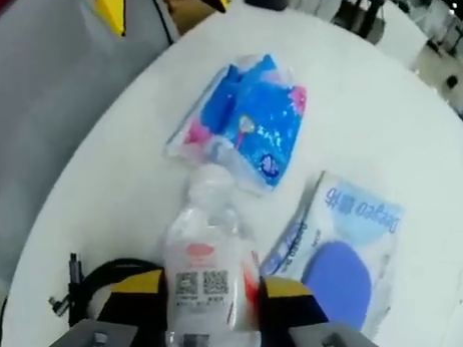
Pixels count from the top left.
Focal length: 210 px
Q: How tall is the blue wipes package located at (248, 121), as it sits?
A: It's 1.4 in tall.
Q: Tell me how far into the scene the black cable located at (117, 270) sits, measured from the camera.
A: Around 5.7 in.
